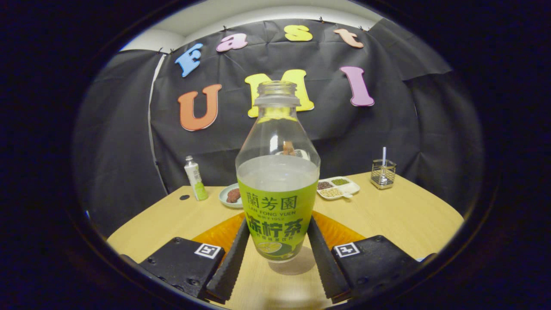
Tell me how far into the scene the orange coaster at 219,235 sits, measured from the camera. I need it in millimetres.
approximately 87 millimetres
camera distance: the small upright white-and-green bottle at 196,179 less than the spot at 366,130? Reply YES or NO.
YES
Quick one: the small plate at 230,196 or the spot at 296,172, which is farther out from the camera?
the small plate at 230,196
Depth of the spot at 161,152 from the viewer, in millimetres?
approximately 686 millimetres
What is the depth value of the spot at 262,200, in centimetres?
approximately 8.3 centimetres
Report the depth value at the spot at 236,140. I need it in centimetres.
approximately 67.7 centimetres
